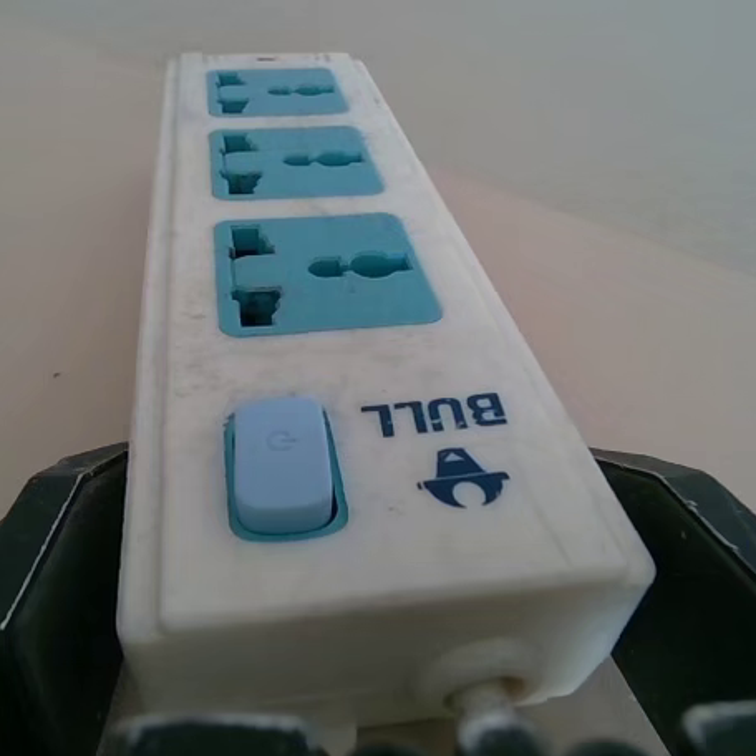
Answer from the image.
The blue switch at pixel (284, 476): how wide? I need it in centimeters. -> 1.0 cm.
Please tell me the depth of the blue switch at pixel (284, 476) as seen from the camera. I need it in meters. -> 0.067 m.
